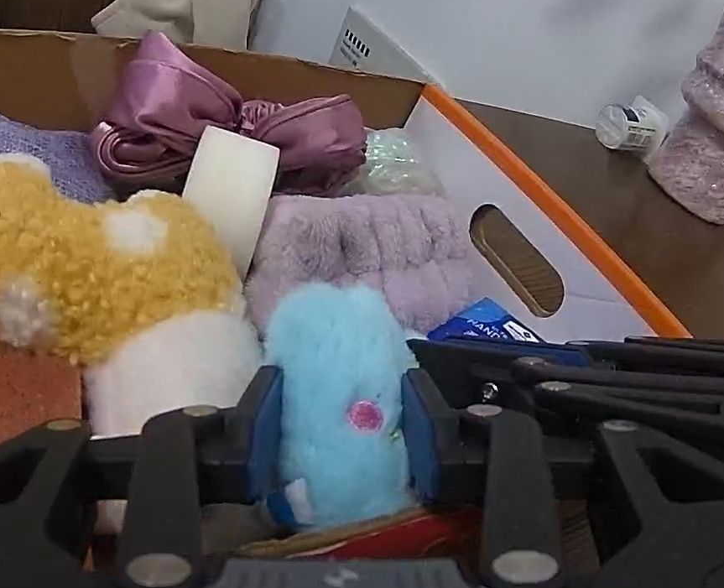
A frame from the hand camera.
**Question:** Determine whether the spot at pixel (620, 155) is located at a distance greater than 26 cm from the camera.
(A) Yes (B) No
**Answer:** (A)

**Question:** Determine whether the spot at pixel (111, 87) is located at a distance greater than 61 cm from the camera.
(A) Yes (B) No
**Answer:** (B)

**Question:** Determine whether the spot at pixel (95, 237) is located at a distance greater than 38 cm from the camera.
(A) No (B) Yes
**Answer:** (A)

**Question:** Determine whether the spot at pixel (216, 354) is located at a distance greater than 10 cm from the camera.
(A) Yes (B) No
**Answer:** (A)

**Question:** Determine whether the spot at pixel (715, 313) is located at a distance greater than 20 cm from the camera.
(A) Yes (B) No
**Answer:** (A)

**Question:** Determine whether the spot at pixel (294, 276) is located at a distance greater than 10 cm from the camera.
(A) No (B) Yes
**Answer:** (B)

